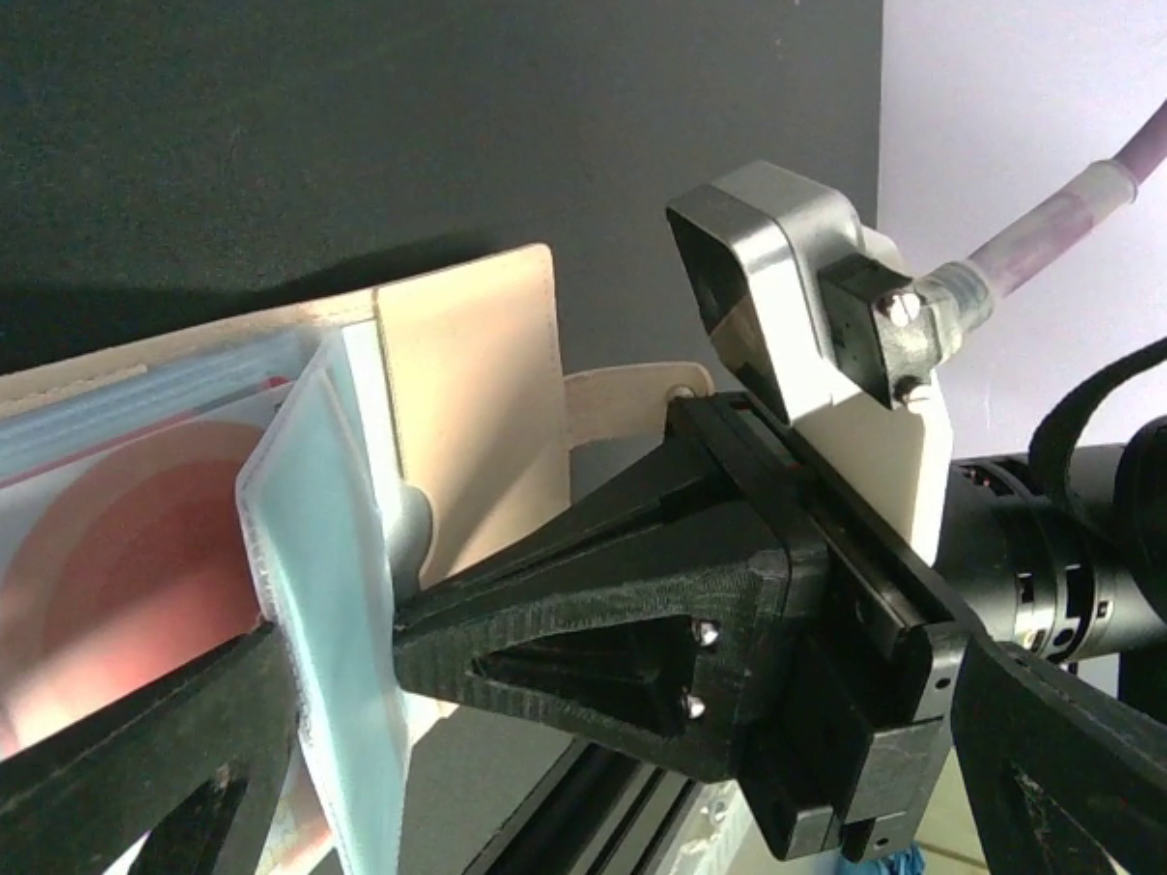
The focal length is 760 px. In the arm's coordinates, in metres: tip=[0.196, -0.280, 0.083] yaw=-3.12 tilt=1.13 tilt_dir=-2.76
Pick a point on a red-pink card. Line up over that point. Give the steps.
Red-pink card: pixel (116, 566)
Spot straight below the gripper: (349, 611)
Error right in the picture: about -0.023 m
Error up in the picture: about 0.010 m
Picture right, in the arm's axes = (cos(yaw), sin(yaw)) = (cos(-3.12), sin(-3.12)) = (-1.000, -0.022)
Picture up, in the arm's axes = (-sin(yaw), cos(yaw)) = (0.022, -1.000)
Move = error right * picture right + error up * picture up = -0.023 * (-1.000, -0.022) + 0.010 * (0.022, -1.000) = (0.023, -0.009) m
Goal = tip + move = (0.196, -0.280) + (0.023, -0.009) = (0.219, -0.289) m
Distance to move = sqrt(0.023^2 + (-0.009)^2) = 0.025 m
Lined up before the move (within 0.02 m)? 0.025 >= 0.02, so no
